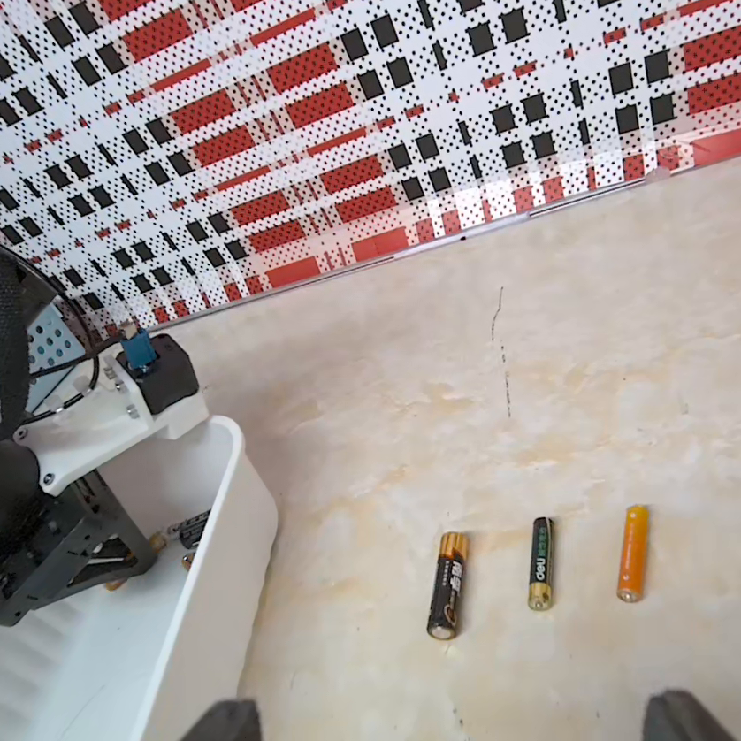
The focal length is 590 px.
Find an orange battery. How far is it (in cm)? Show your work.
Position in the image: (636, 532)
Edge pixels: (629, 601), (638, 506)
Span in the image = √((638 − 629)² + (601 − 506)²) = 95 px
True span ≈ 4.3 cm
Depth = focal length × true span / span in the image = 590 × 4.3 / 95 = 26.7 cm
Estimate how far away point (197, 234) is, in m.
0.680
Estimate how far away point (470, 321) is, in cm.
46.7
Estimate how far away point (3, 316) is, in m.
0.259
